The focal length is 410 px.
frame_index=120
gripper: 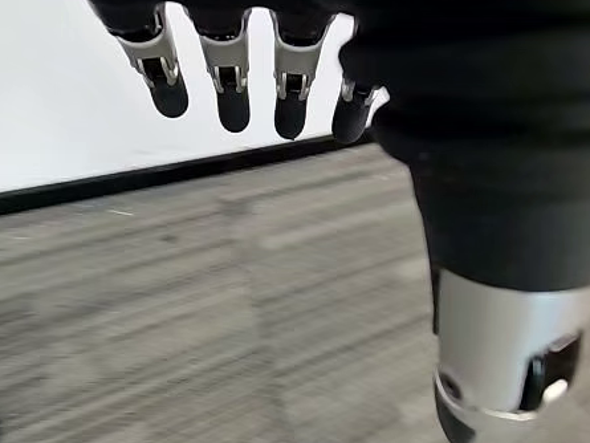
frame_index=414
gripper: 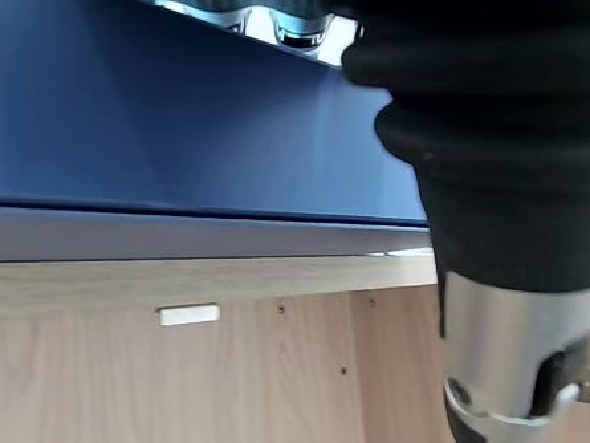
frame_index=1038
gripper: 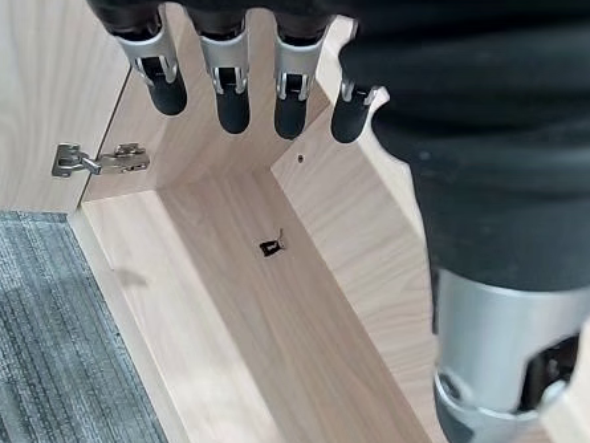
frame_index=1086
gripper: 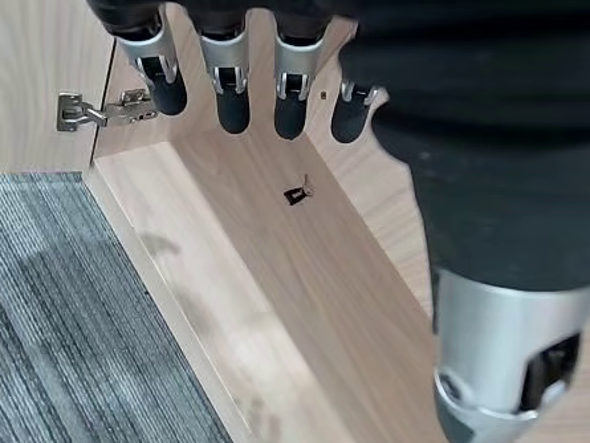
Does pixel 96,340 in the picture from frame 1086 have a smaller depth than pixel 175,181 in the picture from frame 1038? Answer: yep
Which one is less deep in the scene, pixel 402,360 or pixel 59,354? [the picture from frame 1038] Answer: pixel 59,354
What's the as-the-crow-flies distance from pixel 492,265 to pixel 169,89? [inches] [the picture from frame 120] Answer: 5.3
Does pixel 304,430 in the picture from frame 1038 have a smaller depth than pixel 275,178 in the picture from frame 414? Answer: nope
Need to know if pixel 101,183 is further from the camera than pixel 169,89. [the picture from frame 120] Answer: yep
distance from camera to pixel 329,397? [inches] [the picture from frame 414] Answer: 17.1
